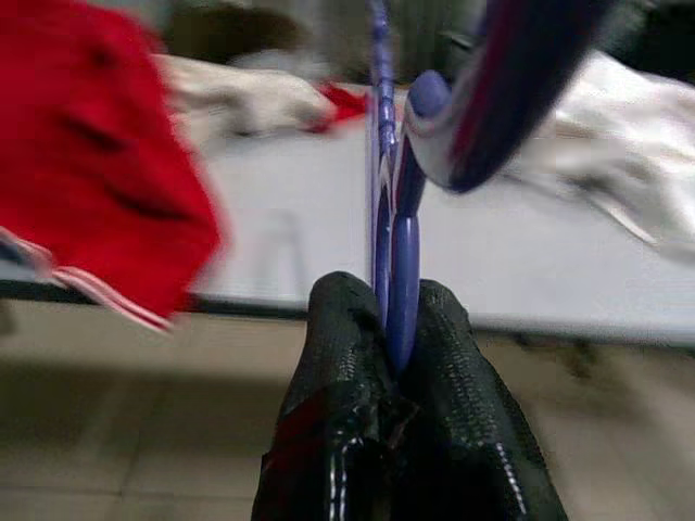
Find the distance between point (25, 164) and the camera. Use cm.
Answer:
Around 28.0cm.
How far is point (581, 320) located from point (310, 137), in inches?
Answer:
Around 14.5in.
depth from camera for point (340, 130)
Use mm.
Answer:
Around 567mm.
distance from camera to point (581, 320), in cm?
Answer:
Around 28.9cm.
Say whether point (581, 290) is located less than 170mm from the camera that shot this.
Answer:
No.
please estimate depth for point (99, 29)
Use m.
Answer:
Around 0.337m.
